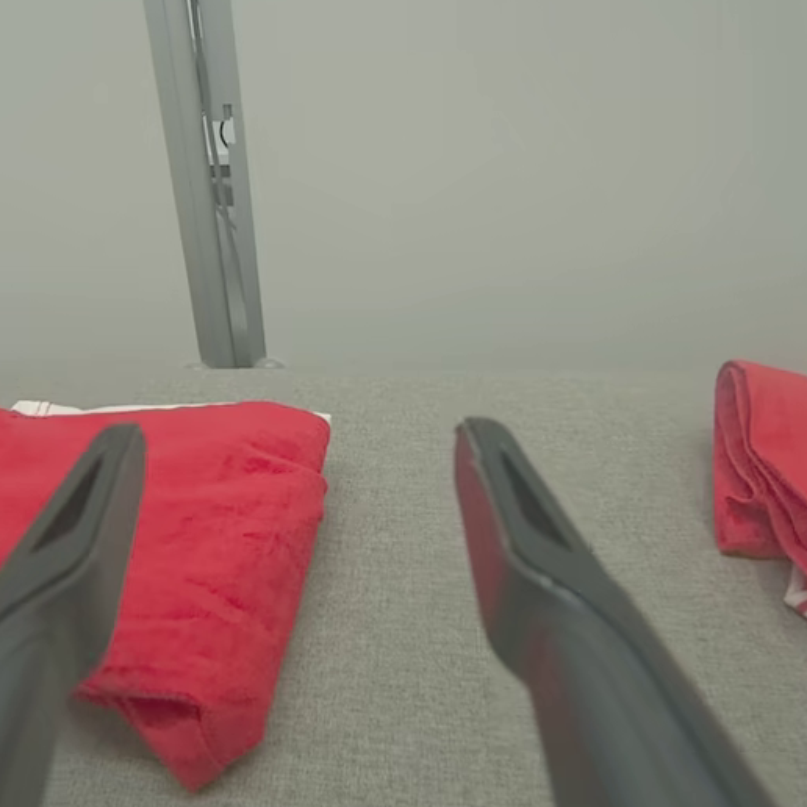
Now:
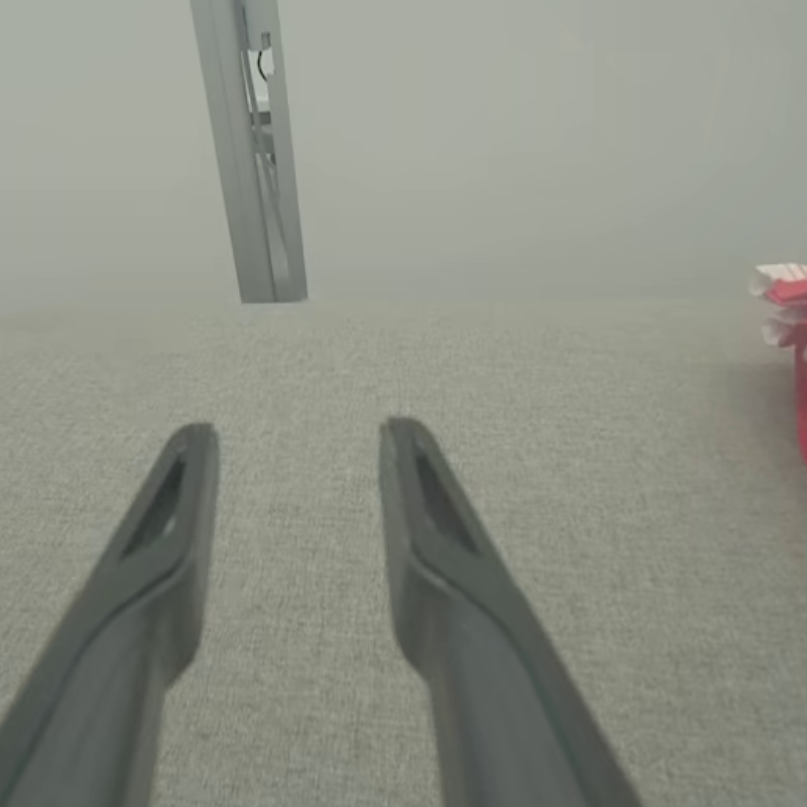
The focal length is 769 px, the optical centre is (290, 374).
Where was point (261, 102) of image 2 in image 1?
[222, 156]
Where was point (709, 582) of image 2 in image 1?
hidden
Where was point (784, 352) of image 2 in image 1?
[710, 433]
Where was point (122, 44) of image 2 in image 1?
[87, 106]
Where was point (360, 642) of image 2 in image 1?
[282, 725]
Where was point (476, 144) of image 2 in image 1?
[429, 211]
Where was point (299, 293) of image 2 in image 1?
[258, 349]
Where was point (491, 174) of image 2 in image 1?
[444, 239]
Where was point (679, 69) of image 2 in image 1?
[620, 145]
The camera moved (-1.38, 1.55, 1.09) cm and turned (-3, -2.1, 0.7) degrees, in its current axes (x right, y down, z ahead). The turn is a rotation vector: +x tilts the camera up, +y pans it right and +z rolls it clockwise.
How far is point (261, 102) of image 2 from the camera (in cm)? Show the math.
In image 1: (222, 156)
Lens distortion: small
Without the rotation = (222, 156) rotated by (3, 2.1, -0.7) degrees = (247, 113)
Parallax in x = 247 - 261 = -14 px
Pixels from centre = 247 - 290 = -43 px
Depth = (focal length * move right - pixels from centre * move ahead) / parallax = (769 * (-1.38) - (-43) * 1.09) / (-14) = (-1061.22 - (-46.87)) / (-14) = -1014.35 / (-14) = 72.5 cm
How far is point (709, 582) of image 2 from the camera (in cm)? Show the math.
In image 1: hidden, so can't triangulate
Depth ~ 23.8 cm
